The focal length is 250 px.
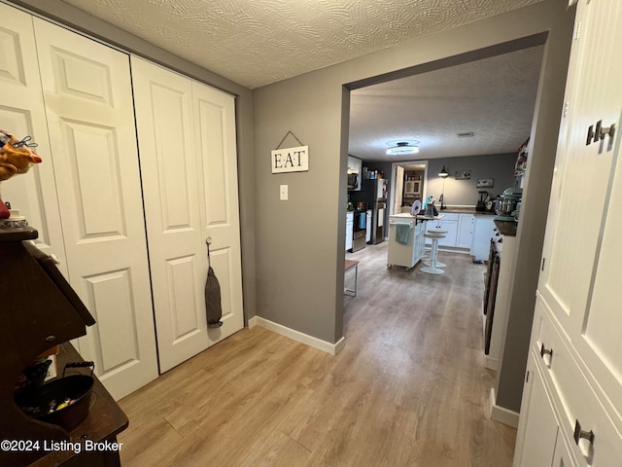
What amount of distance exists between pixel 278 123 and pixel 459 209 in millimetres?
5460

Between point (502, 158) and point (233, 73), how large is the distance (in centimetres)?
592

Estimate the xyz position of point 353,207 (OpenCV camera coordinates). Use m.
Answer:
(1.03, -0.63, 6.06)

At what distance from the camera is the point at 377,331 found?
244 centimetres

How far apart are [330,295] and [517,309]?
3.84 feet

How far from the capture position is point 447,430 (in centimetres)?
141

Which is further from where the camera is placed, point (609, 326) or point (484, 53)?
point (484, 53)

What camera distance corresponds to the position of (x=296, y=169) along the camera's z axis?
6.62 feet

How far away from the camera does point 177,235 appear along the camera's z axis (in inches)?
70.7

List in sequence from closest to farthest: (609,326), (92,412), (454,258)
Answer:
(609,326), (92,412), (454,258)

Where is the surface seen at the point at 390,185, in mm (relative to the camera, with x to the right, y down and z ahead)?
(2166, -1315, 6820)

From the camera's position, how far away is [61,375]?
787 millimetres

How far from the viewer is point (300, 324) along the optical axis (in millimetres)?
2227

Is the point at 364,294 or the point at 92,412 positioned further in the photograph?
the point at 364,294

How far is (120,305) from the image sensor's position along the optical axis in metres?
1.55

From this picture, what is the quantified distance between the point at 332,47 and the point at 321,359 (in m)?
2.22

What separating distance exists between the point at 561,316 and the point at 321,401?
1.38 meters

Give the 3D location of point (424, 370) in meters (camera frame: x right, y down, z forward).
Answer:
(0.86, 1.04, 1.90)

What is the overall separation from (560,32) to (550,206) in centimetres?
87

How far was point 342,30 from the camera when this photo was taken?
4.57 ft

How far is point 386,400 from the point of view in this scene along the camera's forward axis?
5.32 ft

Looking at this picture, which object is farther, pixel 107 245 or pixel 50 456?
pixel 107 245

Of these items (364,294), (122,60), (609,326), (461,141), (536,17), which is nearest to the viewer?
(609,326)
